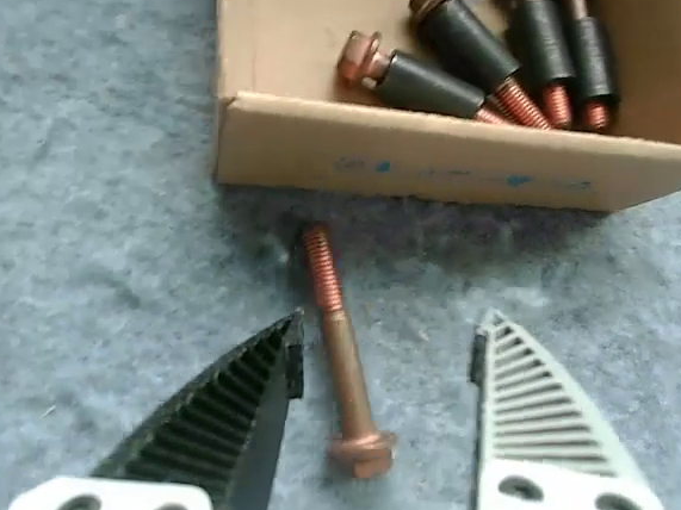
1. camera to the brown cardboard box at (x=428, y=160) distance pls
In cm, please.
15.0 centimetres
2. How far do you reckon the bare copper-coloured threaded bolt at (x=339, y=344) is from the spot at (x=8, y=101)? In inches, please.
4.8 inches
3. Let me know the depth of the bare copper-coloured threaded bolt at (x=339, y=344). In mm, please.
160 millimetres
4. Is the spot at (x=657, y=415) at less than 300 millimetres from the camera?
yes
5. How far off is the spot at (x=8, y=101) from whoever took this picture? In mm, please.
160 millimetres
